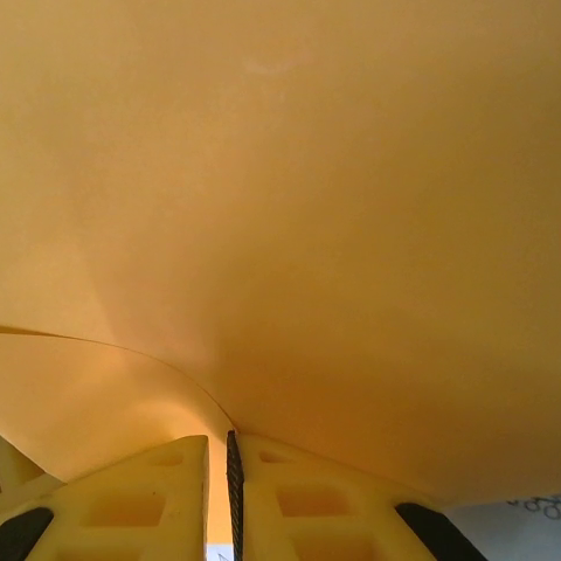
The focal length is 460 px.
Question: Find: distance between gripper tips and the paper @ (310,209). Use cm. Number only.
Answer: 5.6

